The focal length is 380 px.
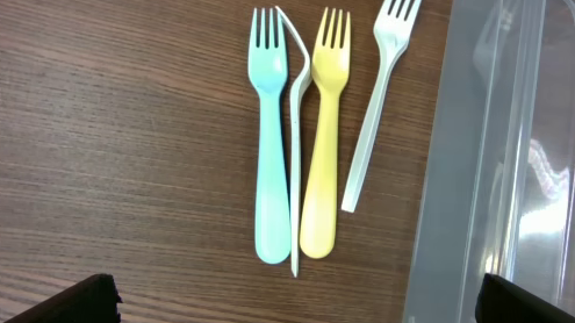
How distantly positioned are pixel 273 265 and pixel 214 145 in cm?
8.3

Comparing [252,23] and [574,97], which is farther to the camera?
[574,97]

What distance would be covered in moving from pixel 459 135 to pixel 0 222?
0.290m

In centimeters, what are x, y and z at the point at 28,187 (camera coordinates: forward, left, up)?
(22.0, 14.9, -1.5)

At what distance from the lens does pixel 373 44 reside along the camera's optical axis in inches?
10.18

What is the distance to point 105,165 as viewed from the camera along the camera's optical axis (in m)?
0.227

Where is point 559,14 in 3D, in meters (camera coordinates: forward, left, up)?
(0.281, -0.209, 0.113)

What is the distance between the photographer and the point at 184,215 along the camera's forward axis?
22.9 cm

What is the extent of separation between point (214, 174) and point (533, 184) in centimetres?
22.3

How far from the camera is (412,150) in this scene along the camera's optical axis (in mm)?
253

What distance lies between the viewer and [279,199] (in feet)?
0.761

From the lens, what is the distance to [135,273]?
22.2 centimetres

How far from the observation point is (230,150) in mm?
237

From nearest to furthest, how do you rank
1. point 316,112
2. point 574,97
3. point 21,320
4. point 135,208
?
point 21,320, point 135,208, point 316,112, point 574,97

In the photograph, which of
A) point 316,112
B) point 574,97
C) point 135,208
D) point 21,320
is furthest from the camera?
point 574,97

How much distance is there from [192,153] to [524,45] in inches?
9.90

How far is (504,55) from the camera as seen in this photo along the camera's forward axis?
10.67 inches

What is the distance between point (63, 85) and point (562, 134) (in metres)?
0.341

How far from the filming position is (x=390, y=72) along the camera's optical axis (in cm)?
25.8

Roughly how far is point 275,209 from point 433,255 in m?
0.110

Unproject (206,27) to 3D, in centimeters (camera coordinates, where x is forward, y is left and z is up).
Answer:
(24.5, 5.3, 8.7)

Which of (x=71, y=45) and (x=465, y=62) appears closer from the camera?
(x=71, y=45)
